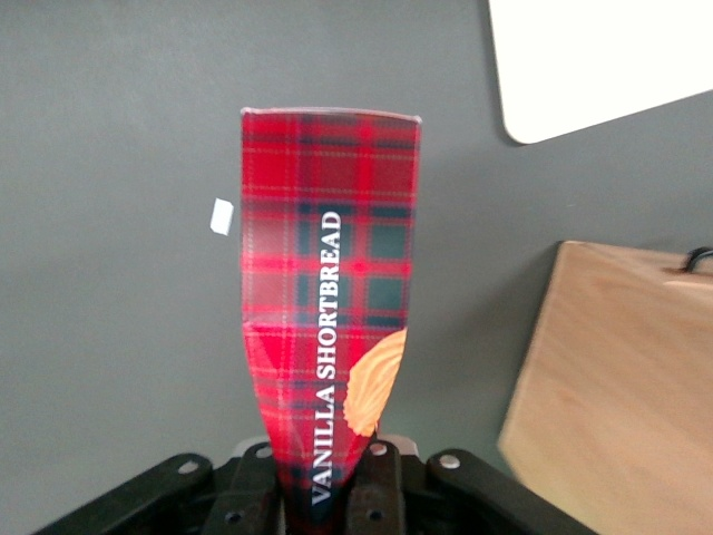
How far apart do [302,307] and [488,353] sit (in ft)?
1.959

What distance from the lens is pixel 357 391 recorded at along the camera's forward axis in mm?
96

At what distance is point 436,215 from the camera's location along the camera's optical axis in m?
0.550

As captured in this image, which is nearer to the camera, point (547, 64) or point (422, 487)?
point (422, 487)

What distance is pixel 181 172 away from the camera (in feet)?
1.571

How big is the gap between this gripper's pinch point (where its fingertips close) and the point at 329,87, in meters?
0.403

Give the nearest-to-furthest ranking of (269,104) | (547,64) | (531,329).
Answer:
(269,104) < (547,64) < (531,329)

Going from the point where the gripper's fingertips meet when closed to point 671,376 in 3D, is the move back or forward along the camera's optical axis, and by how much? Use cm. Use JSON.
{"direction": "forward", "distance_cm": 25.5}

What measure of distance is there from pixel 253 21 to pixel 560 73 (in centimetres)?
35.4

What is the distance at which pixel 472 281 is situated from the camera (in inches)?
23.37

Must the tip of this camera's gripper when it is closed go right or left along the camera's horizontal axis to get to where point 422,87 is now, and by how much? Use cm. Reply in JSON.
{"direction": "right", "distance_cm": 8.4}

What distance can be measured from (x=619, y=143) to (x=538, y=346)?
291 millimetres

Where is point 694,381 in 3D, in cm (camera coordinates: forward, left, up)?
(39.7, -30.9, -10.0)

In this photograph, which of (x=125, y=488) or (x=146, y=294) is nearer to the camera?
(x=125, y=488)

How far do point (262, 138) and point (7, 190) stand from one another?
1.686 feet

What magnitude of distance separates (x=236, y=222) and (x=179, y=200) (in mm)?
67

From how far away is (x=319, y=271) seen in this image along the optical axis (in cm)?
9.2

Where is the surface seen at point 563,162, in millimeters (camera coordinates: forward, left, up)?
(552, -261, 143)

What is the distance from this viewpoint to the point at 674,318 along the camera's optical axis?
16.57 inches

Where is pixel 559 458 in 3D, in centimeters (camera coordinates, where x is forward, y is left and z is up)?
(55.9, -26.1, -24.1)

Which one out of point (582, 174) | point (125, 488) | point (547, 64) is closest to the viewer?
point (125, 488)

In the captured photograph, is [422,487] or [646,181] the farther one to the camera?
[646,181]

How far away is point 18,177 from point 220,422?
0.384 meters

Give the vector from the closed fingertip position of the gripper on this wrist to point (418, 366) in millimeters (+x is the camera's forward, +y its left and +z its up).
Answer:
(466, -98, -83)

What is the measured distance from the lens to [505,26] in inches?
18.88

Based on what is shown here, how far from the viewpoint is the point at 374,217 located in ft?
0.299

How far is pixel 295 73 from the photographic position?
46.2cm
